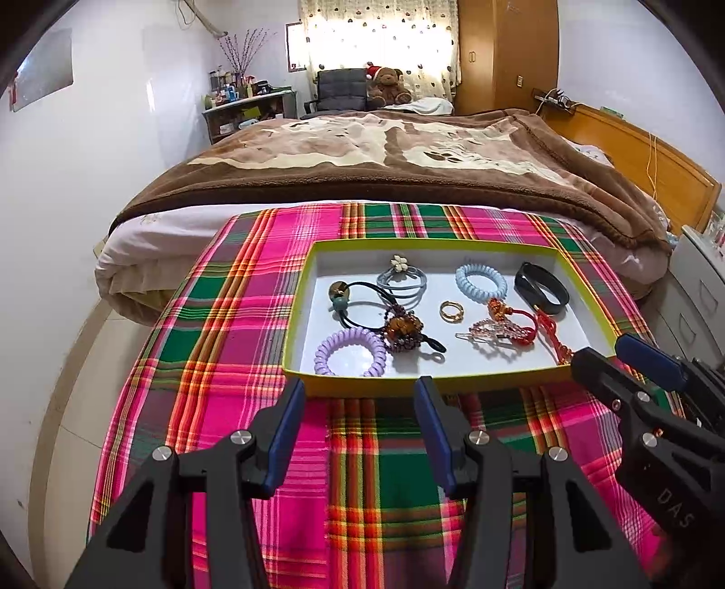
[request] Which would the camera see as farther away: point (565, 209) or point (352, 166)?
[reply] Point (352, 166)
[request] Point to the plaid cloth.
[reply] (381, 476)
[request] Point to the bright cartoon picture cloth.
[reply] No bright cartoon picture cloth in this image
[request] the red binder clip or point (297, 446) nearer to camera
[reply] Not visible
[request] Where in the image can you see a flower?
[reply] (401, 274)
[request] Depth-wise, the brown blanket at (385, 159) or point (317, 299): which comes first?
[reply] Point (317, 299)
[request] Distance of the crystal hair clip from the lens?
[reply] About 214 millimetres
[request] Which is closest to the camera between point (543, 238) and point (283, 403)?
[reply] Point (283, 403)
